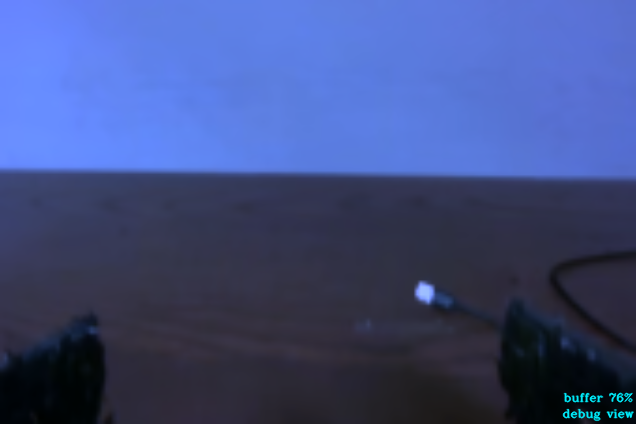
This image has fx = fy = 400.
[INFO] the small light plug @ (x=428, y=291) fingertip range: 0.297 m
